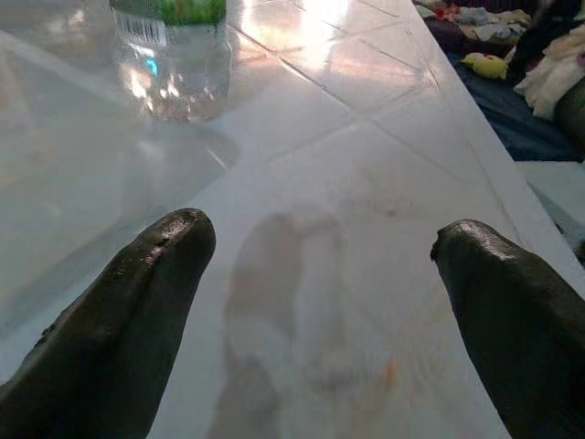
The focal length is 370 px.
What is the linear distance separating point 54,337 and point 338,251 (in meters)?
0.111

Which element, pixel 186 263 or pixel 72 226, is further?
pixel 72 226

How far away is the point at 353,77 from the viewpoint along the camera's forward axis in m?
0.292

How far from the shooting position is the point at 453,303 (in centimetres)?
9.3

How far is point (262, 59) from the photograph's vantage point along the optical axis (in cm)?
29.0

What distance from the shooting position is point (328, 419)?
0.351 ft

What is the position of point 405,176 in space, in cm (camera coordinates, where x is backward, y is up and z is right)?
(-20.0, 2.1, 6.0)

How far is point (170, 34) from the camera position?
176 mm

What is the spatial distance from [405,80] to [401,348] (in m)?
0.243

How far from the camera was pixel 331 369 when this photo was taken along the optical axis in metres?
0.118

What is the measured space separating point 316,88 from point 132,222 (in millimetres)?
171

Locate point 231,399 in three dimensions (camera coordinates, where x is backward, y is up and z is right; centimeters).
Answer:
(-10.6, -5.3, -1.8)

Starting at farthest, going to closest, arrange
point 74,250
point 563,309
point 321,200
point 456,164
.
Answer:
point 456,164
point 321,200
point 74,250
point 563,309

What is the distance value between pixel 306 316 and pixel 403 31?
0.384 m

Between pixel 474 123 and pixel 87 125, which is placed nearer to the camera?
pixel 87 125

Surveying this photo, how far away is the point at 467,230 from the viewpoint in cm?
9.3

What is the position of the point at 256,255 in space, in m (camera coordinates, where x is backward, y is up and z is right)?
(-0.146, -0.016, -0.015)

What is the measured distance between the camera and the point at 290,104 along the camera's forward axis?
0.243 meters

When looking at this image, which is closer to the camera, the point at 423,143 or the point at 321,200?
the point at 321,200

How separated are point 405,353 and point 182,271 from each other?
83 millimetres

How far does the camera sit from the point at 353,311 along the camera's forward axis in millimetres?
134

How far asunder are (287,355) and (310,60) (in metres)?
0.254

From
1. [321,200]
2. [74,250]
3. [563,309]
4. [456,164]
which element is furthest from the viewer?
[456,164]
